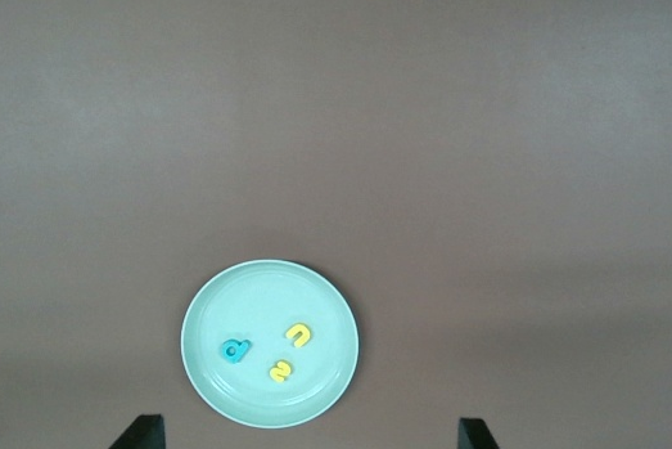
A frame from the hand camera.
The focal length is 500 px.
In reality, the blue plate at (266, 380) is 20 cm wide.
